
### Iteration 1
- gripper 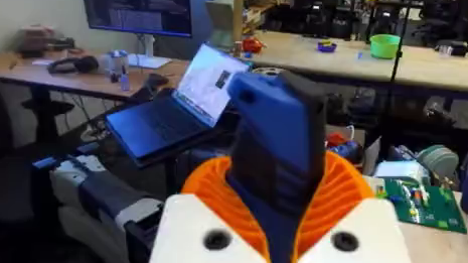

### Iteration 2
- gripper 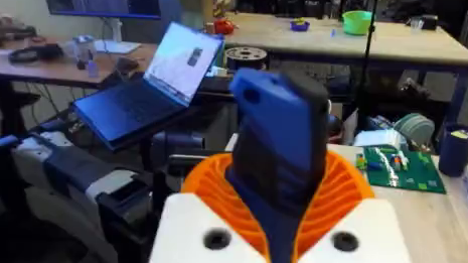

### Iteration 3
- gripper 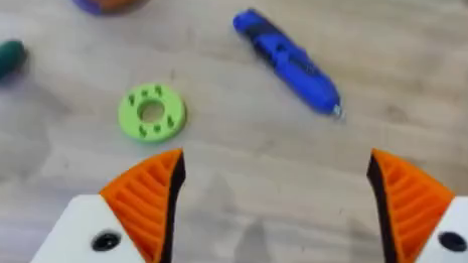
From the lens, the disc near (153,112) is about 1.8 ft away.
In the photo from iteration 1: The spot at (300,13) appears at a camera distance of 12.0 ft.
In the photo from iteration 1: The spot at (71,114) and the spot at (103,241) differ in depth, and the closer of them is the spot at (103,241).
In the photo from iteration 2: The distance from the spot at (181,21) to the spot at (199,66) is 4.6 ft.
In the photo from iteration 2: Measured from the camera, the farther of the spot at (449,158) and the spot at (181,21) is the spot at (181,21).
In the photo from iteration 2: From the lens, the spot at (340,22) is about 8.8 ft away.
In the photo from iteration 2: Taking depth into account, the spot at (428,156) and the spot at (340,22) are 6.7 ft apart.
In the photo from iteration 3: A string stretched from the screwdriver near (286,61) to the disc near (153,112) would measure 0.7 ft.
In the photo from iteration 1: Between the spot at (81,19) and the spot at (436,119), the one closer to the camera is the spot at (436,119).
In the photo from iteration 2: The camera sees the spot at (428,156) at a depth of 2.8 ft.
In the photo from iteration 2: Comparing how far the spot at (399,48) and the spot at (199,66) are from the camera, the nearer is the spot at (199,66).
